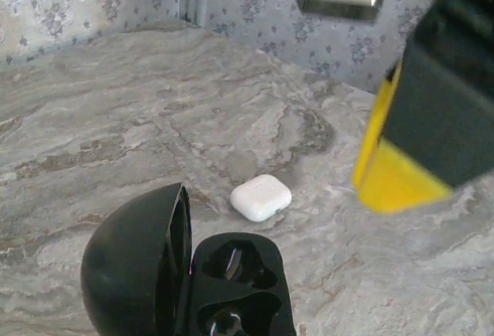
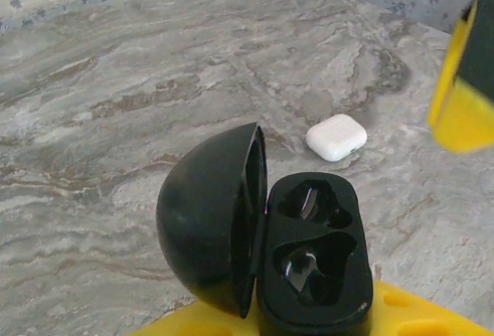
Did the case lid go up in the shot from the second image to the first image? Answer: no
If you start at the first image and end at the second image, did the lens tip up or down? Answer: down
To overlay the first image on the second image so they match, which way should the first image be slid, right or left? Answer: right
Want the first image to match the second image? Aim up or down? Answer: down
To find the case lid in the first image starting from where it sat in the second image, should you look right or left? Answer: left
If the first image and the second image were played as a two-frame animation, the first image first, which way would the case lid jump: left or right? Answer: right
